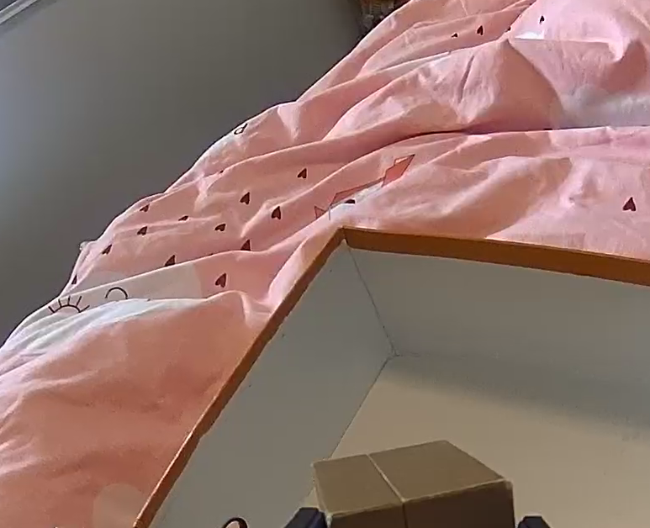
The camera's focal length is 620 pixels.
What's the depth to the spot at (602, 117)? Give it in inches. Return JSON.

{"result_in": 23.0}

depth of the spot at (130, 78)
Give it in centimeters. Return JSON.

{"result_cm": 156.1}

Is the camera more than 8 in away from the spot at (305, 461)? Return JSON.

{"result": true}

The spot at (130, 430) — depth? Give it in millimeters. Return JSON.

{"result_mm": 422}

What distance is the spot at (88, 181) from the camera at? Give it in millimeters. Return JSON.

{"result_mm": 1504}

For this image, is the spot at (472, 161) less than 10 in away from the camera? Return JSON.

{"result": false}

